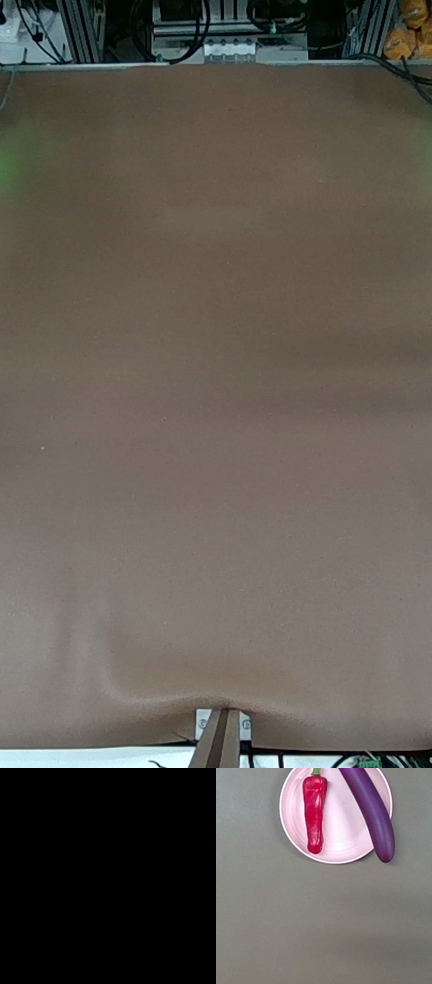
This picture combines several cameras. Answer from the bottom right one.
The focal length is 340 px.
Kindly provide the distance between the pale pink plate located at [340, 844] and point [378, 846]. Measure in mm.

Roughly 75 mm

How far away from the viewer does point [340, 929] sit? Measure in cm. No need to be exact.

Roughly 65 cm

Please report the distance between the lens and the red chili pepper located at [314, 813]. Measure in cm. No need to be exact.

Roughly 60 cm

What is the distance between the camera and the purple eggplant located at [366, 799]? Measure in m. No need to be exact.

Roughly 0.57 m

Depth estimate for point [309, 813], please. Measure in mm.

Roughly 598 mm

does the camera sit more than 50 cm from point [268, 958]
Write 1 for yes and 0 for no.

1

